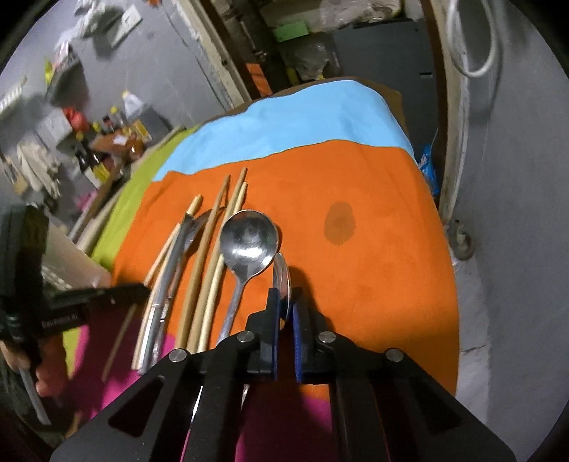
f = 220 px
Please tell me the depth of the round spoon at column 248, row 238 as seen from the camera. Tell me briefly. Depth: 146 mm.
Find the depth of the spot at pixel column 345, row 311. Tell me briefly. Roughly 104 mm from the viewpoint.
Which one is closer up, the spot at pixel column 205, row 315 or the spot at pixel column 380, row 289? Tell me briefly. The spot at pixel column 380, row 289 sits closer.
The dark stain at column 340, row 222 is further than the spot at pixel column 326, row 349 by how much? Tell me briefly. by 68 mm
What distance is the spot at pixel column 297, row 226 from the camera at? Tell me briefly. Approximately 153 mm.
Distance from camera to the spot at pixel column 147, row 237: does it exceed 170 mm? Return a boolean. True
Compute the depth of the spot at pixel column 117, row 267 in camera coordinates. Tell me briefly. About 227 mm from the camera.
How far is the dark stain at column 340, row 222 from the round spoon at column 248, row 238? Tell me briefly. Best guess: 62 mm.
